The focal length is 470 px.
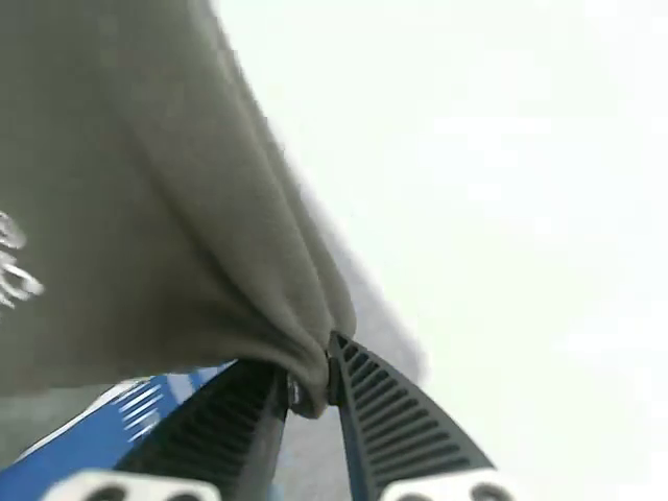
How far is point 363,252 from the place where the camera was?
1.744ft

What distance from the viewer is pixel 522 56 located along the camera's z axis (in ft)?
1.27

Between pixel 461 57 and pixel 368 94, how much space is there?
0.295 feet

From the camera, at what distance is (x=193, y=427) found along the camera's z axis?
0.294 ft

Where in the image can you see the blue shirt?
(115,424)

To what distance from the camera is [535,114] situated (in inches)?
15.98

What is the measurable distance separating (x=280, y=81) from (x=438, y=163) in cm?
17.5

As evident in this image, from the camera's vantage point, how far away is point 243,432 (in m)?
0.09

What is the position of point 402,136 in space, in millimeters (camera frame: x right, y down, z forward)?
(56, -112, 458)

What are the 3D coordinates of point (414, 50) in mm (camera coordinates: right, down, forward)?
(61, -174, 411)

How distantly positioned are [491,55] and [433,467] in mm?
385

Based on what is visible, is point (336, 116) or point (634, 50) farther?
point (336, 116)

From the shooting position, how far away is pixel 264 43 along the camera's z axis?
0.45 meters

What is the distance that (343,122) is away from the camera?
18.53 inches

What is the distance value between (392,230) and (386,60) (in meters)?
0.17

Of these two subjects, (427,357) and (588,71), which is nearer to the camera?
(588,71)

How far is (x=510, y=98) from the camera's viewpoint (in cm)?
40.5
